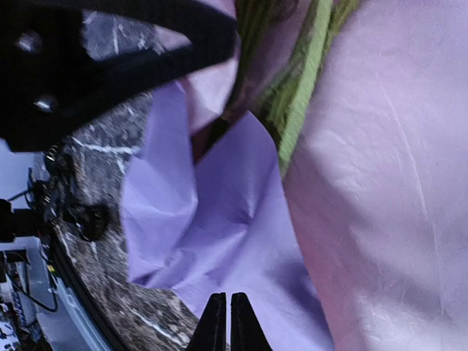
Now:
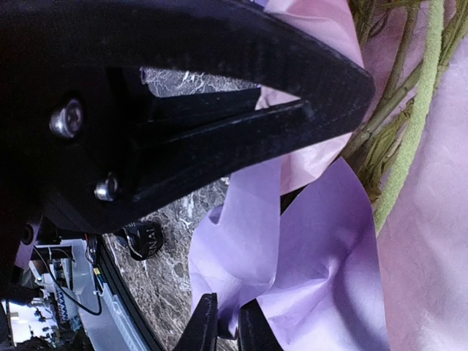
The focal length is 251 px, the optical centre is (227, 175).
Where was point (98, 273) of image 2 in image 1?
[52, 270]
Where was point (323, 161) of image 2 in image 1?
[219, 96]
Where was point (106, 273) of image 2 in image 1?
[59, 267]
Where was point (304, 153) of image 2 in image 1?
[202, 92]
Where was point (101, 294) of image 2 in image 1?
[56, 290]
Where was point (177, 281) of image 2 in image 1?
[123, 258]
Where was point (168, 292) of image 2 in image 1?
[116, 271]
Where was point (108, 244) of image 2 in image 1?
[60, 236]
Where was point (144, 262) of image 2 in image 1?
[93, 245]
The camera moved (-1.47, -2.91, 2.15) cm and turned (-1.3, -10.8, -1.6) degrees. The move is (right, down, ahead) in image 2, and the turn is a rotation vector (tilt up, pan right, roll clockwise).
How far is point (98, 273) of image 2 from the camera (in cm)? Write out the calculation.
In image 1: (52, 270)
Lens distortion: too large to triangulate
Estimated depth ≈ 45.1 cm
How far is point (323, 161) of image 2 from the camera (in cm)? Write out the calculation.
In image 1: (219, 96)
Lens distortion: too large to triangulate
Estimated depth ≈ 7.6 cm
